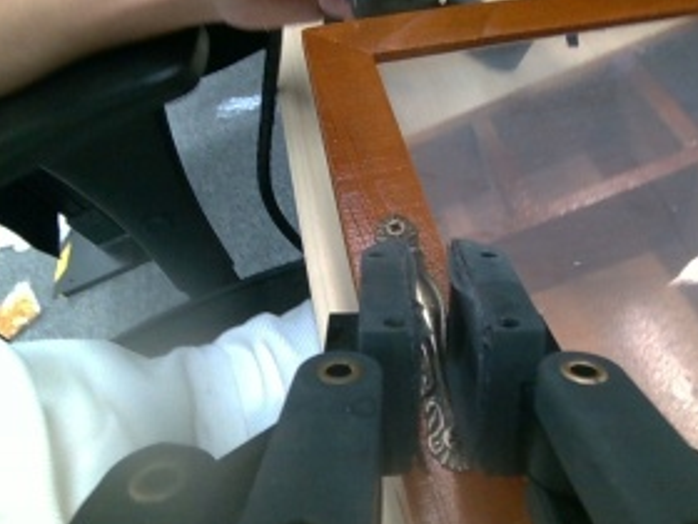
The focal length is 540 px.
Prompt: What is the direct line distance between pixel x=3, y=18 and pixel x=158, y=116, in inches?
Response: 4.0 in

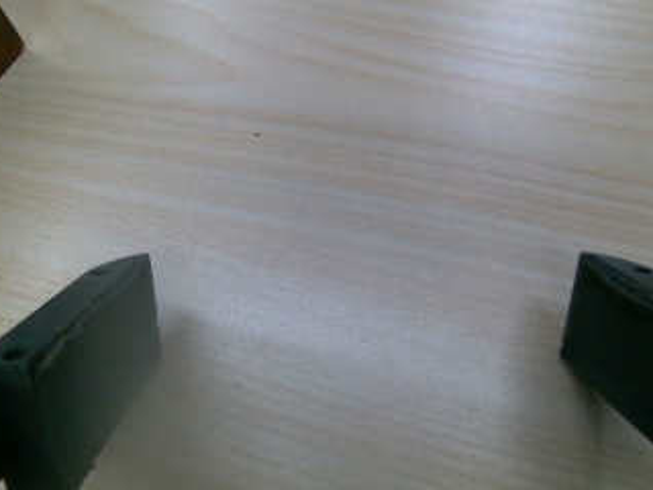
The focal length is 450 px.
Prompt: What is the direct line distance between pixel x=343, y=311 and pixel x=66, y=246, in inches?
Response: 2.8 in

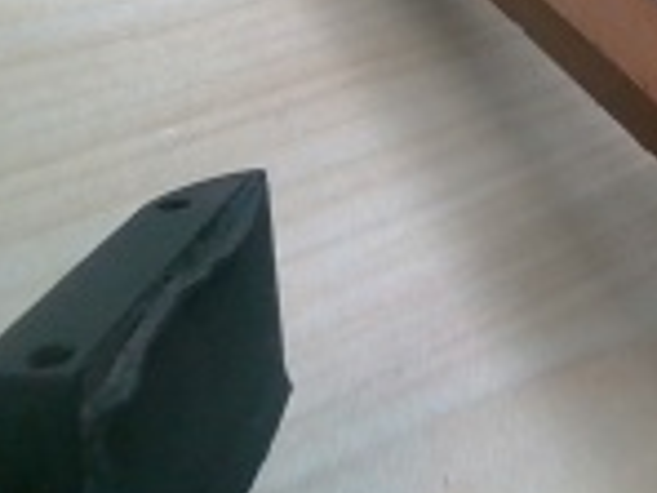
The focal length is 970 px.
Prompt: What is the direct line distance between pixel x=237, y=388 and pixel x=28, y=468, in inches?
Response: 0.8 in

